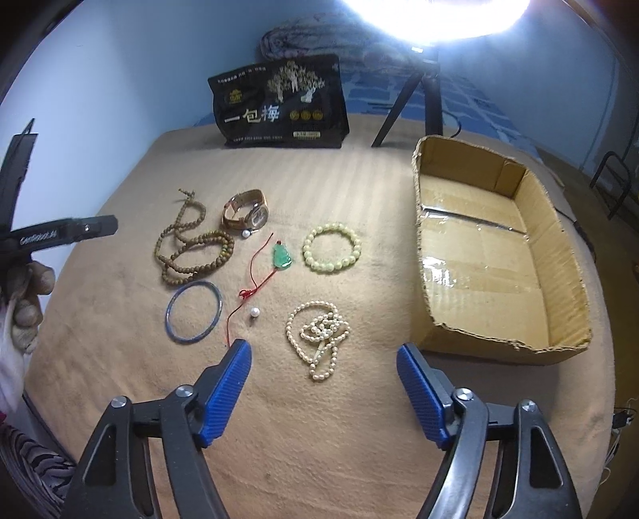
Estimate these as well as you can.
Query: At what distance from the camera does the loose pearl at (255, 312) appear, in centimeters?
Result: 21.5 centimeters
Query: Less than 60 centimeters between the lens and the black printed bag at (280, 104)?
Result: Yes
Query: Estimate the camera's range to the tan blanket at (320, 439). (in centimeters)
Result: 15.8 centimeters
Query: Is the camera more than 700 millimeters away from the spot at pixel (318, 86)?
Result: No
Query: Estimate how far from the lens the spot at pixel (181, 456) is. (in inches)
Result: 1.7 inches
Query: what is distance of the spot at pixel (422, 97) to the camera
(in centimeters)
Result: 55.7 centimeters
